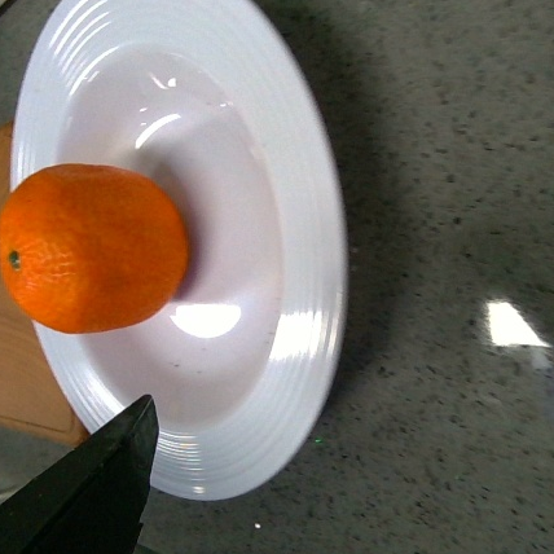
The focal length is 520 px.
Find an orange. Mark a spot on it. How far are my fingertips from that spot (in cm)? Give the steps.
Where the fingertips would meet: pixel (356, 409), depth ≈ 10.0 cm
Orange: pixel (92, 245), depth ≈ 18.6 cm
Ahead = object depth - fingertip depth = 18.6 - 10.0 = 8.6 cm
Right of the fingertips ≈ -8.9 cm
Down from the fingertips ≈ -4.0 cm
Distance = √(ahead² + right² + down²) = √(8.6² + (-8.9)² + (-4.0)²) = 13.0 cm
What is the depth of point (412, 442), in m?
0.184
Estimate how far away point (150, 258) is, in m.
0.204
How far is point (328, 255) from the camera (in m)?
0.151
